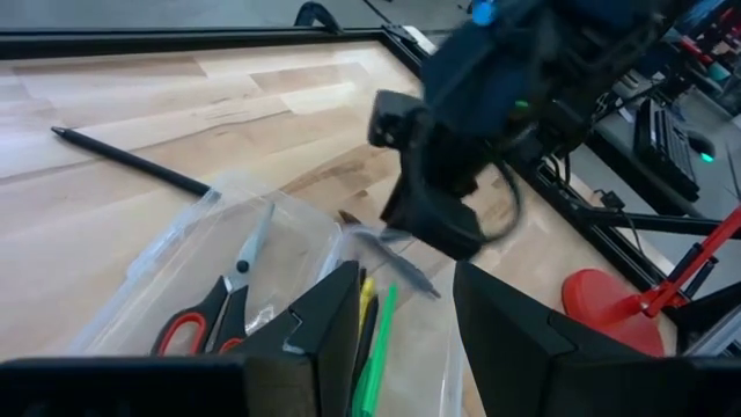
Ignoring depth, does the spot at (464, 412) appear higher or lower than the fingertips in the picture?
lower
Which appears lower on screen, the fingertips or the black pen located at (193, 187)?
the fingertips
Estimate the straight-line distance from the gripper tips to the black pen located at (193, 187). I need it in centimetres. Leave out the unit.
30.4
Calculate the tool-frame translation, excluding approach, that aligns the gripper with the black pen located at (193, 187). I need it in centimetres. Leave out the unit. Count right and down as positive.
(-18.0, 4.2)
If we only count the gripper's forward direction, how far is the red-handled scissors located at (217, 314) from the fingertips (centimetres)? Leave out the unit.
14.2
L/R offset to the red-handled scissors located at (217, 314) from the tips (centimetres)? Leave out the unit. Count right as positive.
-12.9
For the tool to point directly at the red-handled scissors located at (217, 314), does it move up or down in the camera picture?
down
